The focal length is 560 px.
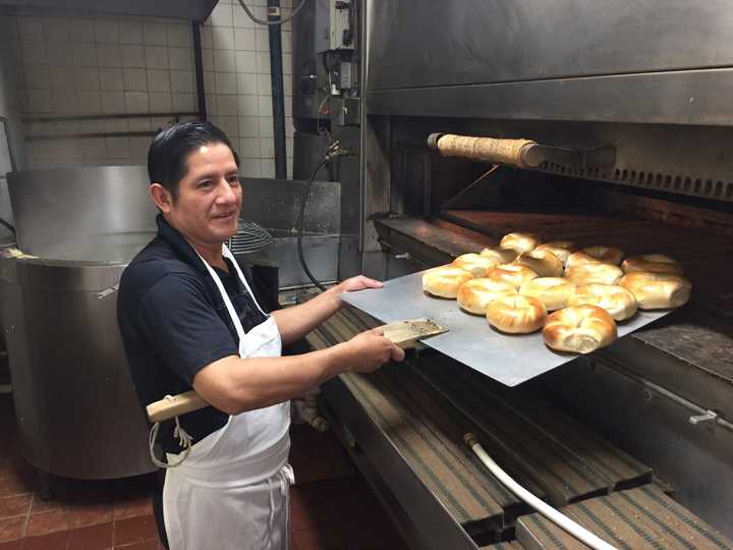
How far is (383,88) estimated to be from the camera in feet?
5.87

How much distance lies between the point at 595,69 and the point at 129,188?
2298mm

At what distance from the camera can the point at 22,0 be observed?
259cm

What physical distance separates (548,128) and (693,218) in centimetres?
74

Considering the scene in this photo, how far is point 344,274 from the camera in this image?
2.25 meters

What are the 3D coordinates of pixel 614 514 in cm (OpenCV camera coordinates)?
(39, 38, 89)

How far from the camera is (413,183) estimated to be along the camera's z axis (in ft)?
6.65

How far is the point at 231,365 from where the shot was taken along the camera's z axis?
3.47 ft

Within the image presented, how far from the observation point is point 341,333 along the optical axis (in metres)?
1.65

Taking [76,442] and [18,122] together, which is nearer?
[76,442]

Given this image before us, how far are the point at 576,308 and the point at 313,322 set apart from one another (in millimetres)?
724

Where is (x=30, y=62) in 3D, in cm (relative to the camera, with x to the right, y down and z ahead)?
(-197, -124, 329)

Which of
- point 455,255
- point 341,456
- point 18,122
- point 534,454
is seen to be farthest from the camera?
point 18,122

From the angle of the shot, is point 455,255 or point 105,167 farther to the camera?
point 105,167

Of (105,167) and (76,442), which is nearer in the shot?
(76,442)

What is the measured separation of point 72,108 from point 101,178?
1122 mm

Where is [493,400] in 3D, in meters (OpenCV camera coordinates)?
(0.29, 0.29, 1.28)

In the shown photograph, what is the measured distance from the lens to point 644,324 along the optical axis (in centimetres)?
109

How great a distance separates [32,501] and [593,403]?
2.26 meters

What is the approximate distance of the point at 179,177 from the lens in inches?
45.9

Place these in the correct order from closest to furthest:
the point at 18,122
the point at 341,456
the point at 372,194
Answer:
the point at 372,194, the point at 341,456, the point at 18,122

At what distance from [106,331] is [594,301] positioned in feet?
5.58

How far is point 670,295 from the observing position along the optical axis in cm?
113
